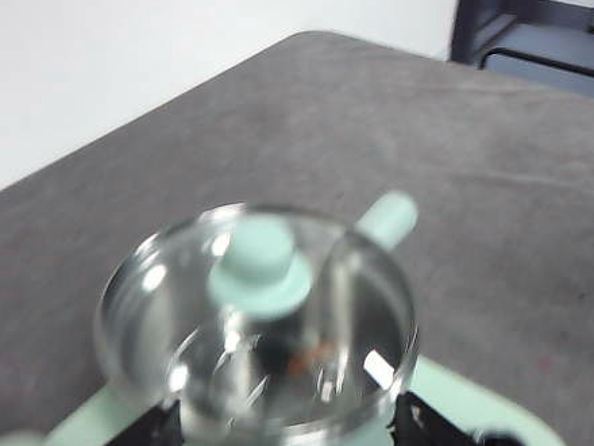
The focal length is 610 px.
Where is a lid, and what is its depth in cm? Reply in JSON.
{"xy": [262, 314], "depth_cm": 28.5}
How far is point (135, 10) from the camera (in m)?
0.70
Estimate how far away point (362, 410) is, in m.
0.26
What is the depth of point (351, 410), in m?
0.26
